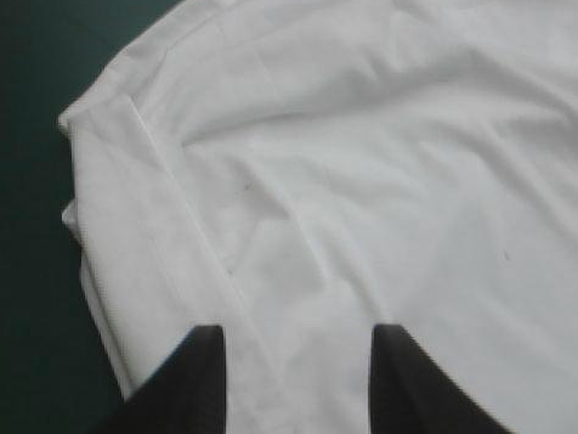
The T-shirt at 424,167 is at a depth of 333 millimeters.
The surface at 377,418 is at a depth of 111 millimeters.
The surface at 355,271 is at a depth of 305 millimeters.
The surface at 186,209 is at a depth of 302 millimeters.
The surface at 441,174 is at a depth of 333 millimeters.
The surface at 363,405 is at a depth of 282 millimeters.
